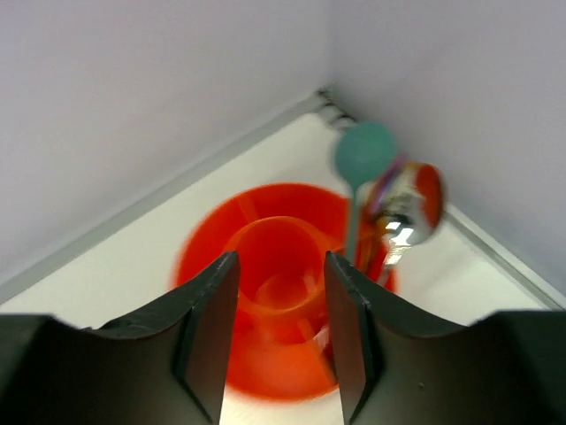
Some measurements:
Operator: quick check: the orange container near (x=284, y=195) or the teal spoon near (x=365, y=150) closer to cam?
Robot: The teal spoon
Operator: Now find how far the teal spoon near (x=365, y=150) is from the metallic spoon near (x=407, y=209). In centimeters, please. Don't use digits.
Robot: Five centimetres
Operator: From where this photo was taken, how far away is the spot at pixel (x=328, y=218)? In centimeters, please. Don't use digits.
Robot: Twenty-six centimetres
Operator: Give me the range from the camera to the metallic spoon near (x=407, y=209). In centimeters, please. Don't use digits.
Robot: Twenty centimetres
